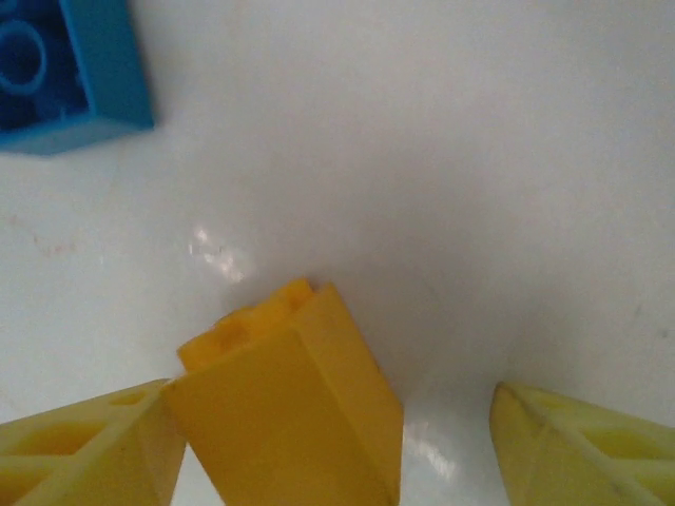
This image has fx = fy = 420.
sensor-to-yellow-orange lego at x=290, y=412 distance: 0.07 m.
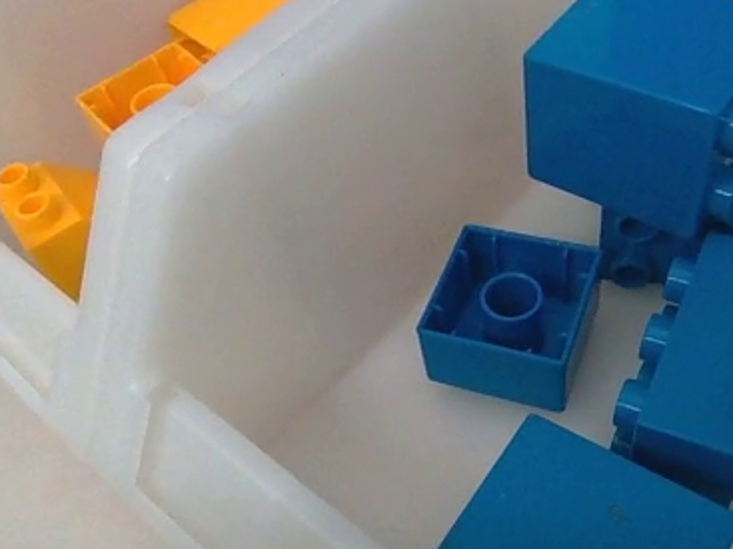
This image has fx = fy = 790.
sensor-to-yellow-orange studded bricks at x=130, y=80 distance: 0.23 m.
